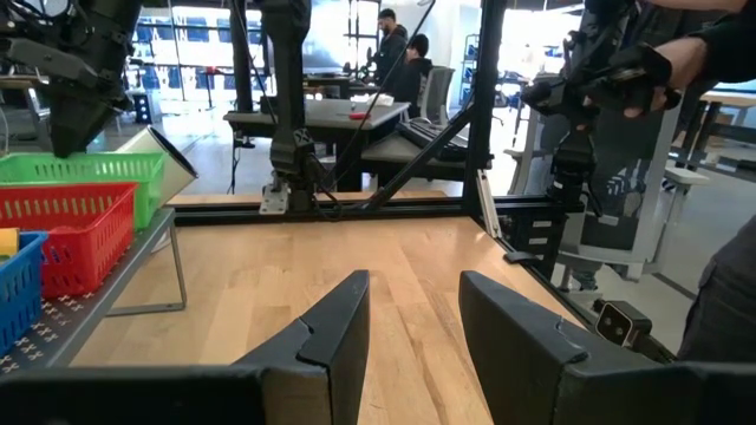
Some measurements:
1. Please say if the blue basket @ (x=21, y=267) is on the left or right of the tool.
left
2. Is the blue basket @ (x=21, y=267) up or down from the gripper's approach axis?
Down
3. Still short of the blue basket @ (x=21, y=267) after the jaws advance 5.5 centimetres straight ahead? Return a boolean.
True
